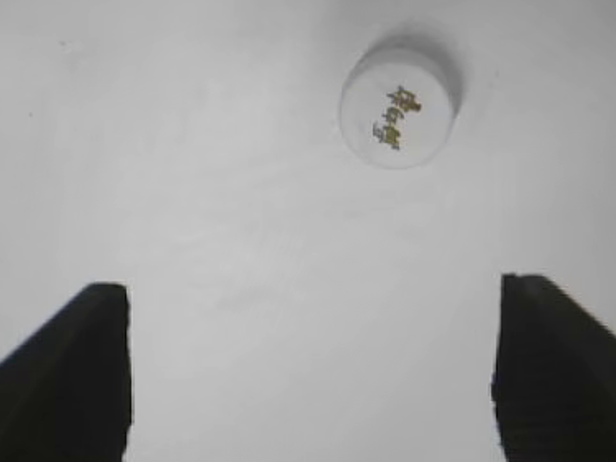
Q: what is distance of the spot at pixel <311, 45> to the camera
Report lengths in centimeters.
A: The distance between the lens and the spot at pixel <311, 45> is 18.7cm.
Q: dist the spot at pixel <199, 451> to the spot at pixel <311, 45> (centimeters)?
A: The actual distance between the spot at pixel <199, 451> and the spot at pixel <311, 45> is close to 12.0cm.
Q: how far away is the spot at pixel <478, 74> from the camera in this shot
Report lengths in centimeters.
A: The range from the camera to the spot at pixel <478, 74> is 18.1cm.
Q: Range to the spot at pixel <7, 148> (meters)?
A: The spot at pixel <7, 148> sits 0.215m from the camera.
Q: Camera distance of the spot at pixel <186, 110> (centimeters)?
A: The z-distance from the camera to the spot at pixel <186, 110> is 20.0cm.
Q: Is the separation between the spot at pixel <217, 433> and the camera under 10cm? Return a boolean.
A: false
